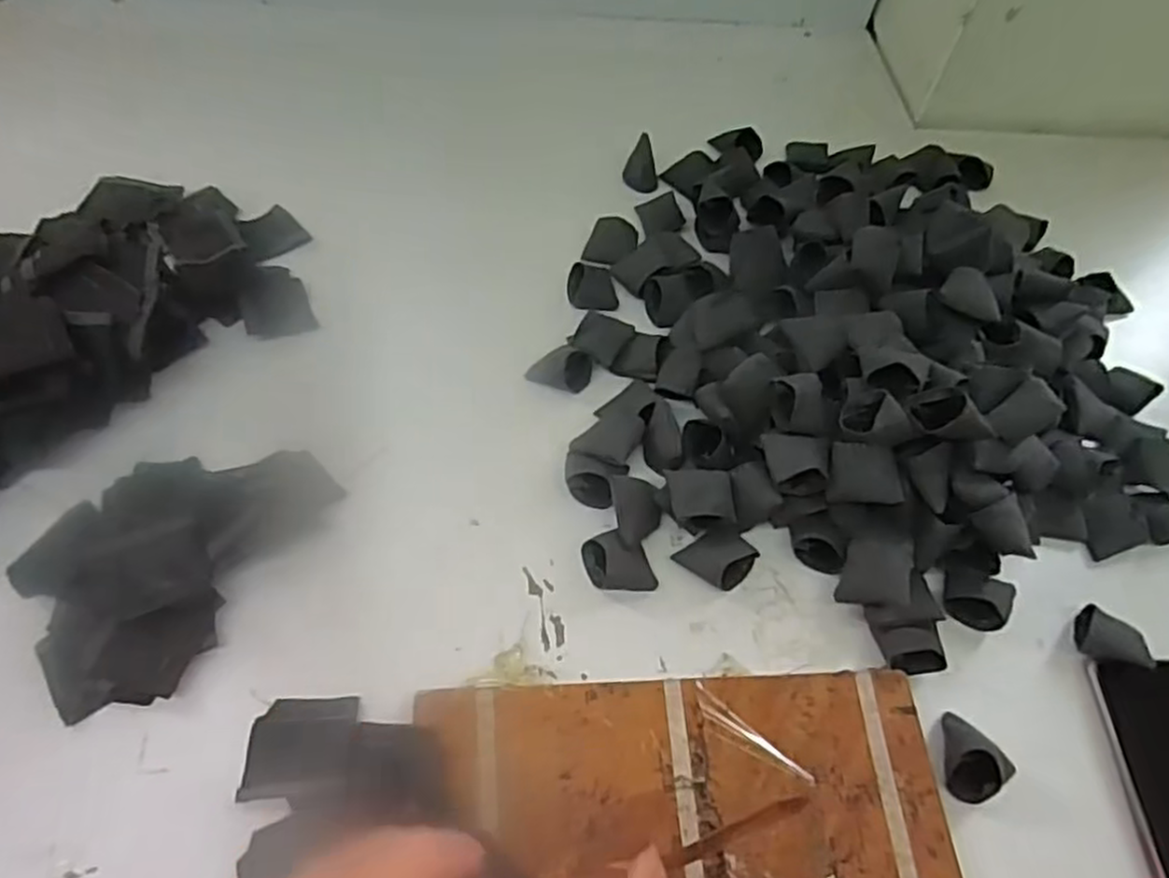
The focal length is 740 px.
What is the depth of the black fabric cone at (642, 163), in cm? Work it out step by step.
Endpoints: (641, 133), (653, 192)
True span ≈ 5.1 cm
Span in the image = √((653 − 641)² + (192 − 133)²) = 60 px
Depth = focal length × true span ÷ span in the image = 740 × 5.1 ÷ 60 = 62.9 cm
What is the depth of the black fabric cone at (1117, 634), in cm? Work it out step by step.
Endpoints: (1073, 619), (1155, 666)
True span ≈ 5.6 cm
Span in the image = √((1155 − 1073)² + (666 − 619)²) = 95 px
Depth = focal length × true span ÷ span in the image = 740 × 5.6 ÷ 95 = 43.6 cm
